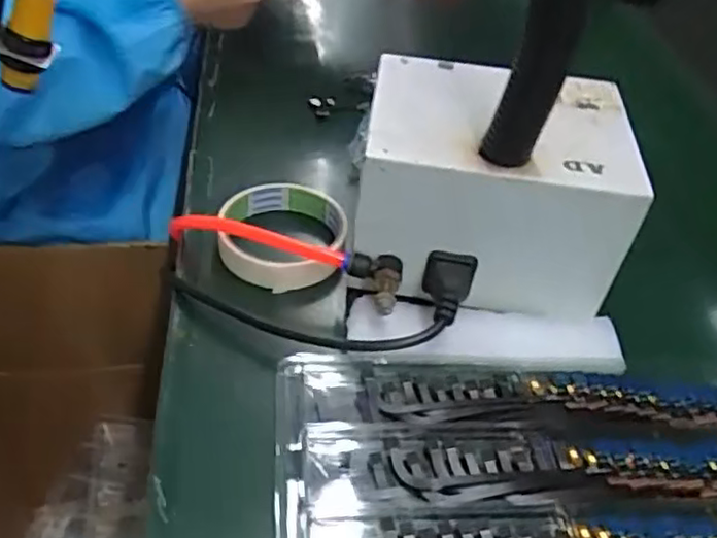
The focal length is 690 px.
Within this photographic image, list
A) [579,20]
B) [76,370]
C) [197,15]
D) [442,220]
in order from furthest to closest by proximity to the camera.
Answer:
[76,370] → [197,15] → [442,220] → [579,20]

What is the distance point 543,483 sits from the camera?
0.34 metres

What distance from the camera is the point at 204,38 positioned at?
647 mm

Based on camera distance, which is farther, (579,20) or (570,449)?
(570,449)

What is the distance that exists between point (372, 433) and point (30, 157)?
0.50 metres

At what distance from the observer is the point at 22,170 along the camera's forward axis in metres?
0.68

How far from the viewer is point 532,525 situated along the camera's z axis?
323mm

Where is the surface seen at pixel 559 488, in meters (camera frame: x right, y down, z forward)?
(0.097, 0.105, 0.336)

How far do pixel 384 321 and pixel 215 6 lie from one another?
0.33 meters

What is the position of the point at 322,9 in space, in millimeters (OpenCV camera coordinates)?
(-40, -291, 768)

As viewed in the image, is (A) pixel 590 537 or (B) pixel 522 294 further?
(B) pixel 522 294

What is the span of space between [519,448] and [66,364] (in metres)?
0.64

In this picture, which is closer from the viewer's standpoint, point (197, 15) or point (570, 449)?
point (570, 449)

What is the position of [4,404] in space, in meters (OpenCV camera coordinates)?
(-0.439, 0.168, 0.828)

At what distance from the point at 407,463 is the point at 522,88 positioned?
193 millimetres

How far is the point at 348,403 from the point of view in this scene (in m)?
0.36

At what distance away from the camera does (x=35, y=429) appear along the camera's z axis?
33.54 inches

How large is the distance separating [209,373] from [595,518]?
0.708ft

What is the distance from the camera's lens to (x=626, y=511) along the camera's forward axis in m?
0.33

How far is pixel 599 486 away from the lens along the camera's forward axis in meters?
0.34

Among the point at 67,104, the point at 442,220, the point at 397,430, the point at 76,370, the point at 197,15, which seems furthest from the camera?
the point at 76,370

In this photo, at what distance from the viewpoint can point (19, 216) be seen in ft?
2.23

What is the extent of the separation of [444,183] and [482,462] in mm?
145
